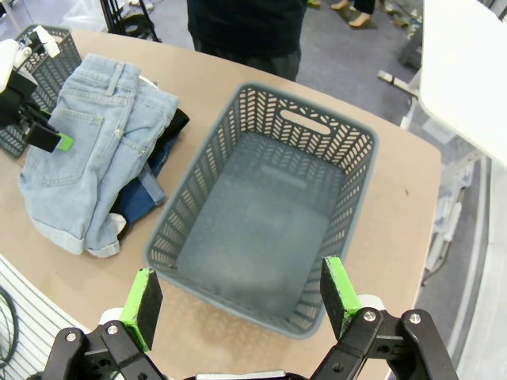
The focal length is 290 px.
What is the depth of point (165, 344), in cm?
39.0
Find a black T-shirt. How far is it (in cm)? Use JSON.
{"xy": [256, 28], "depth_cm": 62.3}
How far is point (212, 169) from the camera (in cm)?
43.3
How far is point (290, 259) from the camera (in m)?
0.440
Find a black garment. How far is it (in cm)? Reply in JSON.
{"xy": [283, 66], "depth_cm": 75.2}
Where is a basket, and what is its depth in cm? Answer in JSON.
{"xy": [266, 201], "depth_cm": 47.2}
